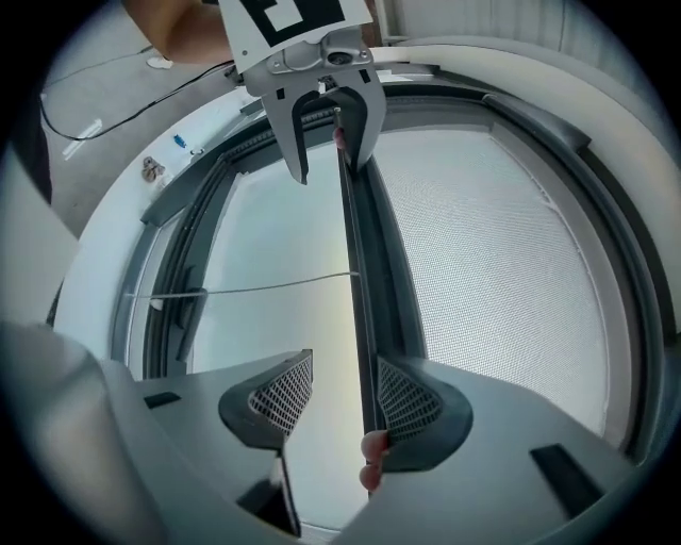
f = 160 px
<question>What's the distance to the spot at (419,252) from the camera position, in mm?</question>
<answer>200 mm</answer>
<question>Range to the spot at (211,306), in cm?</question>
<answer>24.2 cm</answer>
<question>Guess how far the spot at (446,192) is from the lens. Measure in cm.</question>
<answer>22.8 cm</answer>
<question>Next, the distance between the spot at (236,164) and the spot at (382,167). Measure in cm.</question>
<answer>41.9 cm</answer>
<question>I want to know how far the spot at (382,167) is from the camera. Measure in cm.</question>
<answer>27.9 cm</answer>
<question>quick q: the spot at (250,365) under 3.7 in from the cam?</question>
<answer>No</answer>
